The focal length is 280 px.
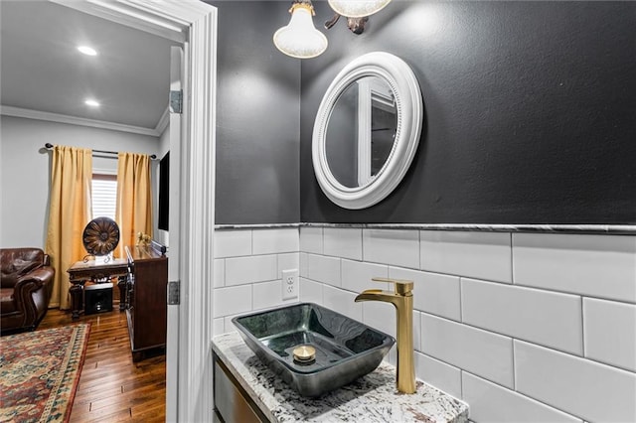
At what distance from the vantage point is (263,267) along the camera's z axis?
1127 mm

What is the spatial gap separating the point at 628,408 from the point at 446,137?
1.95 feet

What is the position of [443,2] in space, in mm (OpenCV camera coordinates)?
(325, -542, 733)

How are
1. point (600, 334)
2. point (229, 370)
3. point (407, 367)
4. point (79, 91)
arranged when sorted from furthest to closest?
point (79, 91) > point (229, 370) > point (407, 367) > point (600, 334)

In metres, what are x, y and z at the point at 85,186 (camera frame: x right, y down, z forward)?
(-3.15, -0.34, 3.84)

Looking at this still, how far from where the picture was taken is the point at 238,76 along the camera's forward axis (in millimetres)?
1093

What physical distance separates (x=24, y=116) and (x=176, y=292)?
170 inches

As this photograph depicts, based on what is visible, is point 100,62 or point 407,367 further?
point 100,62

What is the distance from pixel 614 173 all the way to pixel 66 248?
16.4 feet

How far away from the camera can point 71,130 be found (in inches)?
151

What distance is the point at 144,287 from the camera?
2.39 metres

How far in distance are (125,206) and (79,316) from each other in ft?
4.95

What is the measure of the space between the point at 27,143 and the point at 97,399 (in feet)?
11.5

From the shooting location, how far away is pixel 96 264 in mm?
3385

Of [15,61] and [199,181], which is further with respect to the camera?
[15,61]

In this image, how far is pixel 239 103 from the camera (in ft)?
3.58

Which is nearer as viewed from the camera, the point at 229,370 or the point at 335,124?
the point at 229,370

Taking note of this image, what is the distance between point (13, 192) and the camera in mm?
3562

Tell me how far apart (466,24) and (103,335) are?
3.77 meters

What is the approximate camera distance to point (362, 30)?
37.7 inches

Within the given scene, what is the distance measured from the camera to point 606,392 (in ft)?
1.55

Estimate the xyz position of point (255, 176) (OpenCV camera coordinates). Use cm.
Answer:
(-25, -14, 113)

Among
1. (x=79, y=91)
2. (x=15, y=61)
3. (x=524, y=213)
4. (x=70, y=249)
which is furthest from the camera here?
(x=70, y=249)
